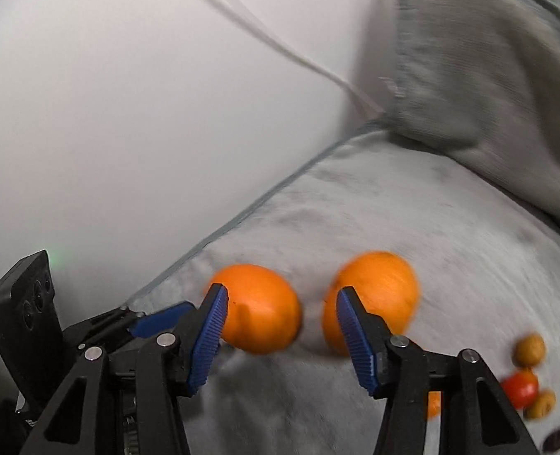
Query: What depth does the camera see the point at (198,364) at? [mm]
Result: Roughly 76 mm.
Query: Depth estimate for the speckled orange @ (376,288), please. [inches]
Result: Roughly 5.2 in.
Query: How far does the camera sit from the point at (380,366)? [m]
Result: Roughly 0.068 m.
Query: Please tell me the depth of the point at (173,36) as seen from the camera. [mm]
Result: Roughly 140 mm.
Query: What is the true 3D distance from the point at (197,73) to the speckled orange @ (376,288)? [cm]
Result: Roughly 20.3 cm.
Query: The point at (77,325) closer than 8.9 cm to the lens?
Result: No.
